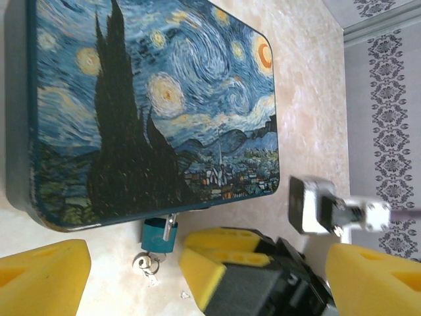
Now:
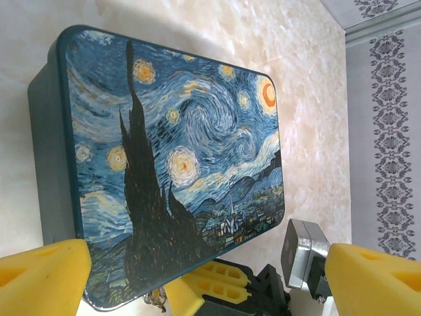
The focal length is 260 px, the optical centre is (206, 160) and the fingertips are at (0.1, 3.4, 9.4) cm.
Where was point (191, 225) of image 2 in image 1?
[172, 162]
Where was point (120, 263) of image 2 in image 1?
[82, 178]
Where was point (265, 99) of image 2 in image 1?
[261, 58]
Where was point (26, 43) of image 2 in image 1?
out of view
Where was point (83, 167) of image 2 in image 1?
[46, 56]
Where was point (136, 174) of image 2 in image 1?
[110, 86]
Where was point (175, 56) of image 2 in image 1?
out of view
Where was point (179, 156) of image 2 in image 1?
[162, 83]
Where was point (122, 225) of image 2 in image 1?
[88, 136]
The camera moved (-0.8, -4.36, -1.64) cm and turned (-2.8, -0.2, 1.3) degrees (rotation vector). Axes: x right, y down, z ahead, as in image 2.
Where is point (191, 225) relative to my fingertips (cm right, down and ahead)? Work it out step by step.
Same point in image 1: (172, 162)
Lens distortion: small
Without the rotation = (172, 162) rotated by (2.8, 0.2, -1.3) degrees = (173, 150)
Parallax in y = 150 - 225 = -75 px
Pixels from centre = 150 - 160 = -10 px
Depth = (focal length · move down - pixels from centre · move ahead) / parallax = (260 · (-4.36) - (-10) · (-1.64)) / (-75) = (-1133.6 - 16.4) / (-75) = -1150 / (-75) = 15.3 cm
Right of the camera = (x - centre x) · depth / focal length = (191 - 206) · 15.3 / 260 = -0.9 cm
Down from the camera = (y - centre y) · depth / focal length = (225 - 160) · 15.3 / 260 = 3.8 cm
Offset = (right, down, depth) - fingertips = (-0.9, 3.8, 15.3) - (0.1, 3.4, 9.4) = (-1.0, 0.4, 5.9) cm
Between the fingers? no
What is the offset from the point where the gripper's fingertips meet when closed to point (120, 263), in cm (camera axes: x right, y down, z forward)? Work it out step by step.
Same point in image 1: (82, 178)
Lens distortion: small
Without the rotation = (82, 178) rotated by (2.8, 0.2, -1.3) degrees = (84, 168)
Parallax in y = 168 - 263 = -95 px
Pixels from centre = 168 - 160 = 8 px
Depth = (focal length · move down - pixels from centre · move ahead) / parallax = (260 · (-4.36) - 8 · (-1.64)) / (-95) = (-1133.6 - (-13.12)) / (-95) = -1120.48 / (-95) = 11.8 cm
Right of the camera = (x - centre x) · depth / focal length = (120 - 206) · 11.8 / 260 = -3.9 cm
Down from the camera = (y - centre y) · depth / focal length = (263 - 160) · 11.8 / 260 = 4.7 cm
Offset = (right, down, depth) - fingertips = (-3.9, 4.7, 11.8) - (0.1, 3.4, 9.4) = (-4.0, 1.3, 2.4) cm
Between the fingers? no
